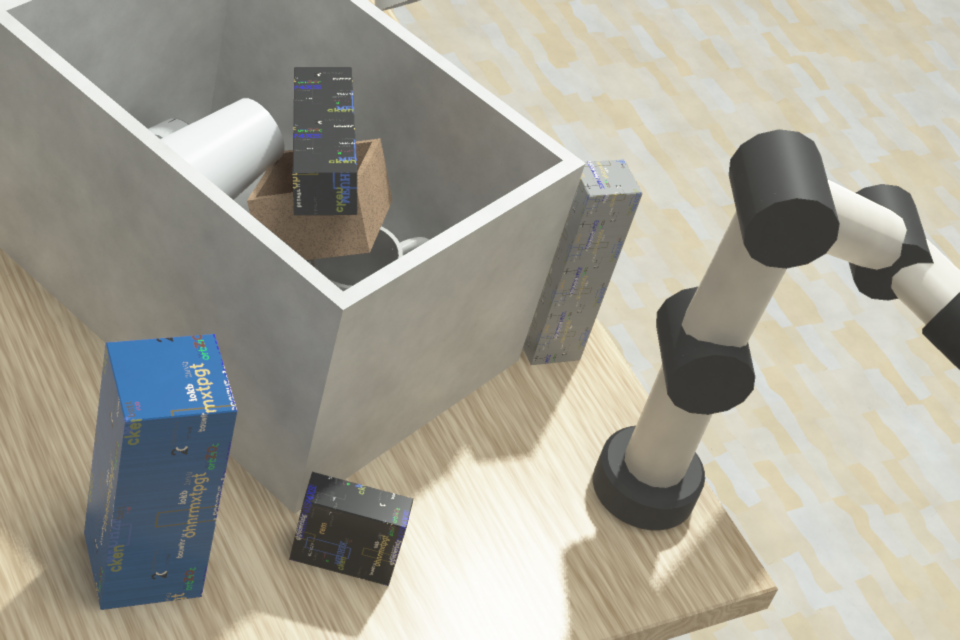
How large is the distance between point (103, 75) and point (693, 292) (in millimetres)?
517

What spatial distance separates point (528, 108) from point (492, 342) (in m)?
1.692

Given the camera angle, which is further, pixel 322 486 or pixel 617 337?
pixel 617 337

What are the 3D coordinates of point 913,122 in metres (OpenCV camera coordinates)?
(0.774, -0.352, 3.356)

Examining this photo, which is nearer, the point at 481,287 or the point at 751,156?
the point at 751,156

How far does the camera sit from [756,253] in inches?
49.64

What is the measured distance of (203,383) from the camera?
3.939ft

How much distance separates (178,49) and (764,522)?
4.320 ft

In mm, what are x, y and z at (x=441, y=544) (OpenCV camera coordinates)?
(-29, 168, 1411)

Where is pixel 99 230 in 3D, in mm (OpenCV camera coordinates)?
(-285, -67, 1410)

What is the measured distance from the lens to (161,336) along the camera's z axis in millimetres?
1417

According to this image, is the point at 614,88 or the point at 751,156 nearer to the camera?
the point at 751,156

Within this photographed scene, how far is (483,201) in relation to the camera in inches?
58.57

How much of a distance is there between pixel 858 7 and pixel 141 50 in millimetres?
2298

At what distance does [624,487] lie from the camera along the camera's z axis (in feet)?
4.739

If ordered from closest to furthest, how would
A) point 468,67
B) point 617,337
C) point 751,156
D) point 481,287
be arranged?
point 751,156 < point 481,287 < point 617,337 < point 468,67

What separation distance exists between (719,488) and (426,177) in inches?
48.39

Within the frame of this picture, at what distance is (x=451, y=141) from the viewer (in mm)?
1482

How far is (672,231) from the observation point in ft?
9.849

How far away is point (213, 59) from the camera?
1.632 metres

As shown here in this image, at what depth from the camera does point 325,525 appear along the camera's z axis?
4.384 feet

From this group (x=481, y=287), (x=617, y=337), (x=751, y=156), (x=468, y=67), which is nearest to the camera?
(x=751, y=156)

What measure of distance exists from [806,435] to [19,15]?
1624mm
